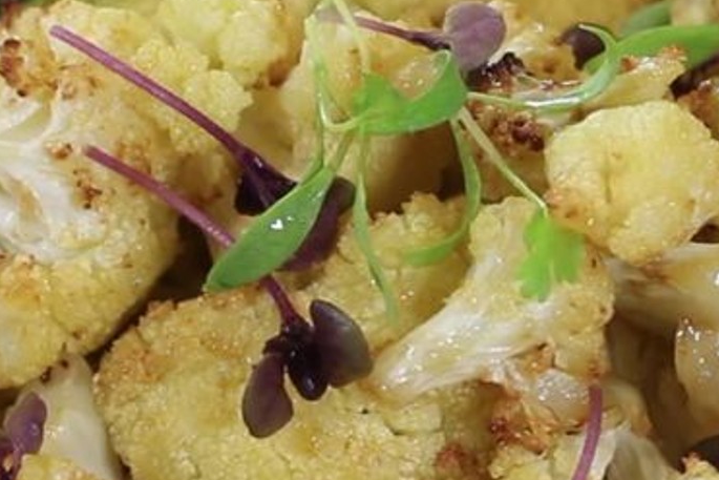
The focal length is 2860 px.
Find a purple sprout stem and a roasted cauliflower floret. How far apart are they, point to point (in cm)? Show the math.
Purple sprout stem: at (173, 104), depth ≈ 35.7 cm
Roasted cauliflower floret: at (22, 179), depth ≈ 36.1 cm
Difference across the image ≈ 2.2 cm
Depth difference = 36.1 - 35.7 = 0.4 cm
Distance = √(difference across the image² + depth difference²) = √(2.2² + 0.4²) = 2.2 cm
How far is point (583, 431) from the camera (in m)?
0.346
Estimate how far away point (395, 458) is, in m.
0.354
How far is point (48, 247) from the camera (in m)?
0.361
